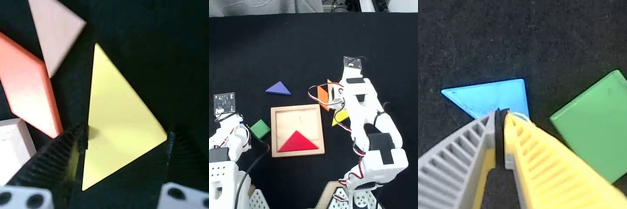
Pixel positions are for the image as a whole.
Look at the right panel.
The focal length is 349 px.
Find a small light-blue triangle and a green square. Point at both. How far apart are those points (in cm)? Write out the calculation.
Small light-blue triangle: pixel (491, 98), depth ≈ 14.1 cm
Green square: pixel (609, 126), depth ≈ 14.0 cm
Offset in the image plane ≈ 4.9 cm
Depth offset = 14.1 - 14.0 = 0.1 cm
Straight-line distance = sqrt(offset in the image plane^2 + depth offset^2) = sqrt(4.9^2 + 0.1^2) = 4.9 cm
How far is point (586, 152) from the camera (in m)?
0.14
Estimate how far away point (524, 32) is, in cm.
15.2
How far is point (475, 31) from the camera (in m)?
0.15
